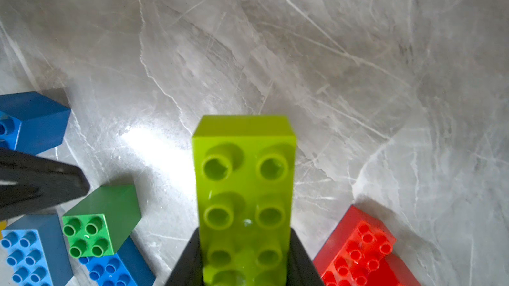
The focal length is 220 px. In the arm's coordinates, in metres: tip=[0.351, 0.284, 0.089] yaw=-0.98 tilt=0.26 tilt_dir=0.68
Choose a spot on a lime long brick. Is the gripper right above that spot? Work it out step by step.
Lime long brick: pixel (243, 147)
Going straight down, the gripper lands at: (246, 240)
Offset right in the image ≈ -0.001 m
Offset up in the image ≈ 0.047 m
Image right, in the arm's axes = (cos(yaw), sin(yaw)) = (cos(-0.98), sin(-0.98)) = (0.557, -0.830)
Image up, in the arm's axes = (-sin(yaw), cos(yaw)) = (0.830, 0.557)
Move = offset right * image right + offset up * image up = -0.001 * (0.557, -0.830) + 0.047 * (0.830, 0.557) = (0.038, 0.027) m
Goal = tip + move = (0.351, 0.284) + (0.038, 0.027) = (0.389, 0.311) m
Length of the move = sqrt(0.038^2 + 0.027^2) = 0.047 m
Lined up (within 0.02 m)? 0.047 >= 0.02, so no
